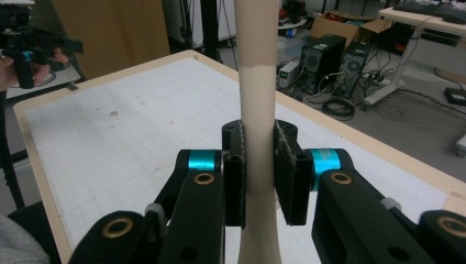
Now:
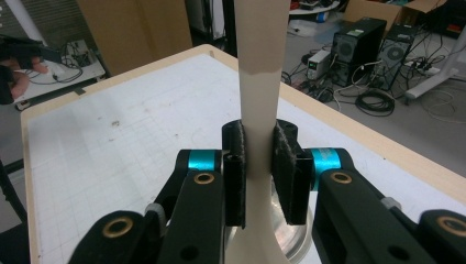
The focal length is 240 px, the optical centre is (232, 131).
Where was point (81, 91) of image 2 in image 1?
[74, 87]
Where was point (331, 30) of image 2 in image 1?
[299, 44]
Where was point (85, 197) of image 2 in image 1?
[94, 171]
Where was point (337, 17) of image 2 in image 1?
[305, 33]
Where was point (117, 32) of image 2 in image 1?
[94, 38]
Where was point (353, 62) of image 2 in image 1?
[319, 72]
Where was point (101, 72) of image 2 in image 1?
[76, 76]
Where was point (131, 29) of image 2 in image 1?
[109, 35]
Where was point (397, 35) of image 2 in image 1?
[354, 50]
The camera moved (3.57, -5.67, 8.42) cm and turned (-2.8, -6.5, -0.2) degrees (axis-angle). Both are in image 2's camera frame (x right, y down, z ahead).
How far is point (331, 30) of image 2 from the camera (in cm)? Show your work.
Match in image 1: (299, 44)
Lens distortion: small
Without the rotation = (299, 44) rotated by (2.8, 6.5, 0.2) degrees = (331, 27)
Disparity in y = 27 − 30 = -3 px, too small to triangulate
Depth ≈ 244.4 cm
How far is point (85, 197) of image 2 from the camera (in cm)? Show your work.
Match in image 1: (94, 171)
Lens distortion: small
Without the rotation = (94, 171) rotated by (2.8, 6.5, 0.2) degrees = (129, 157)
Disparity in x = 129 − 85 = 44 px
Pixels from centre = 129 − 232 = -103 px
Depth = (focal length × move right − pixels from centre × move ahead) / disparity = (240 × 3.57 − (-103) × 8.42) / 44 = (856.8 − (-867.26)) / 44 = 1724.06 / 44 = 39.2 cm
